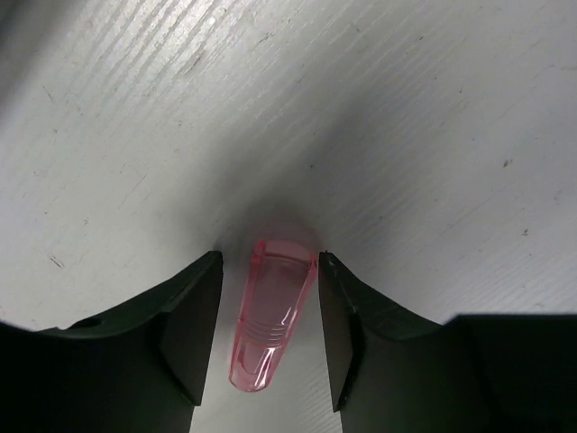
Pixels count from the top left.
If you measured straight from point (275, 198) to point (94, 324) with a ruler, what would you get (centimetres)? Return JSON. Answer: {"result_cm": 8.1}
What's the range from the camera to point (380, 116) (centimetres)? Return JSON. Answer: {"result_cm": 12.6}
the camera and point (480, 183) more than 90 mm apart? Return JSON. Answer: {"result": true}
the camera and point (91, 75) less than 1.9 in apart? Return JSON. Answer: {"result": false}
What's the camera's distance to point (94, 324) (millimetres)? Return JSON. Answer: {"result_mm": 74}
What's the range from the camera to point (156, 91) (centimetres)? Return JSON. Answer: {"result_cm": 12.0}
